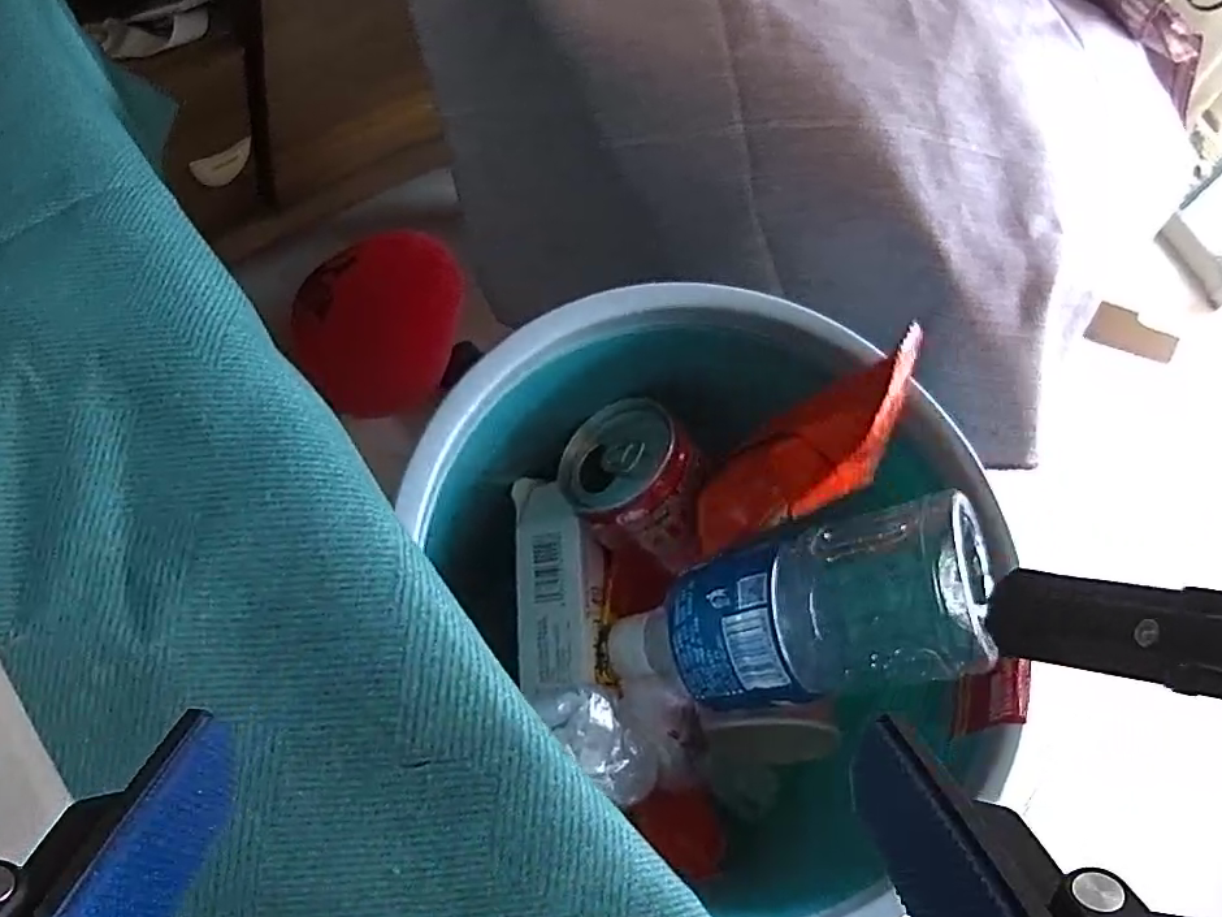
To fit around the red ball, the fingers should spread 13.3 centimeters.
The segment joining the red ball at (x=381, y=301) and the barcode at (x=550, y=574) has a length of 34.8 centimeters.
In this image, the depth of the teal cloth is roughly 16.5 centimeters.
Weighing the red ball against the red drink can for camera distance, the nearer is the red drink can.
